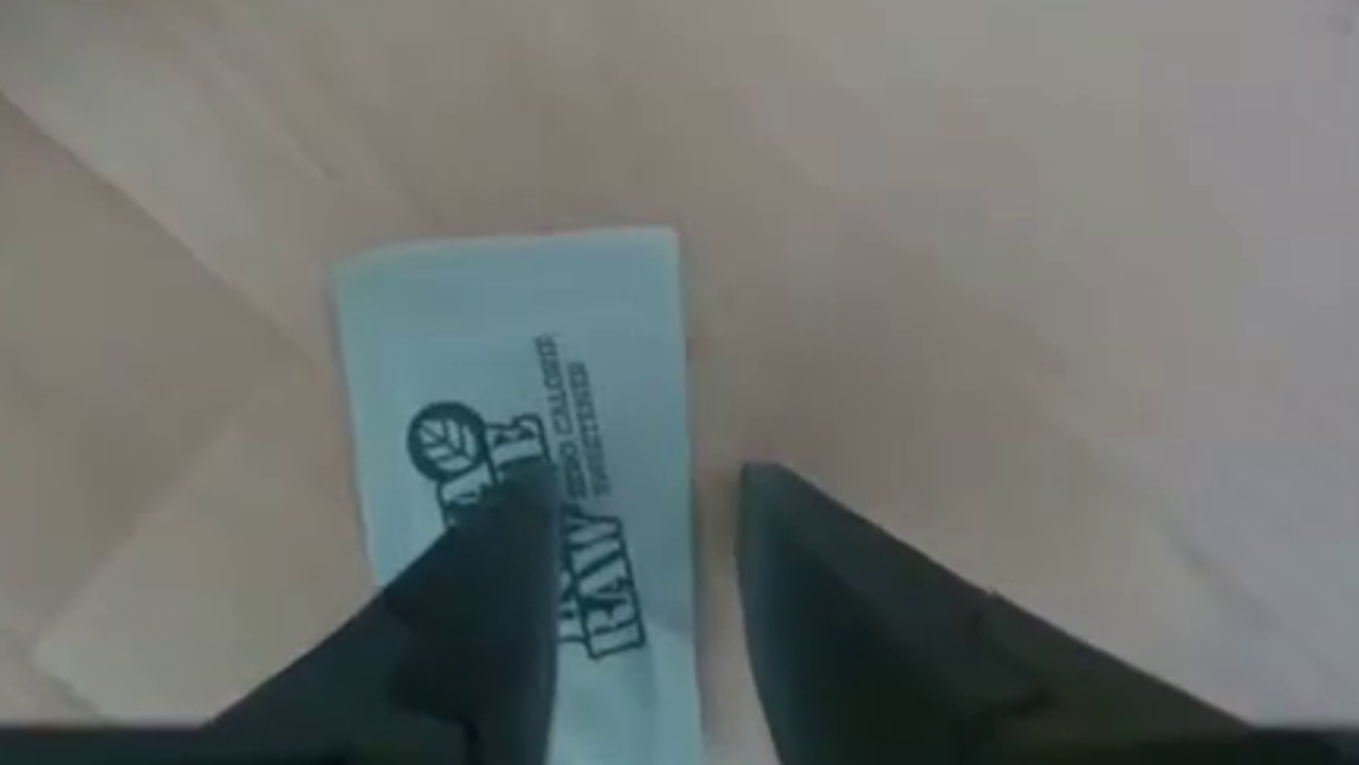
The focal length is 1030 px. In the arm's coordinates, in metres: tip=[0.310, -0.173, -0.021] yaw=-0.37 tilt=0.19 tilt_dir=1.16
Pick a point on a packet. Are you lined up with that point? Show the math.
Packet: pixel (599, 413)
Spot straight below the gripper: (630, 523)
Error right in the image ≈ -0.004 m
Error up in the image ≈ 0.014 m
Image right, in the arm's axes = (cos(yaw), sin(yaw)) = (cos(-0.37), sin(-0.37)) = (0.932, -0.362)
Image up, in the arm's axes = (-sin(yaw), cos(yaw)) = (0.362, 0.932)
Move = error right × image right + error up × image up = -0.004 × (0.932, -0.362) + 0.014 × (0.362, 0.932) = (0.001, 0.014) m
Target = tip + move = (0.310, -0.173) + (0.001, 0.014) = (0.311, -0.159) m
Length of the move = √(0.001² + 0.014²) = 0.014 m
Lined up (within 0.02 m)? 0.014 < 0.02, so yes
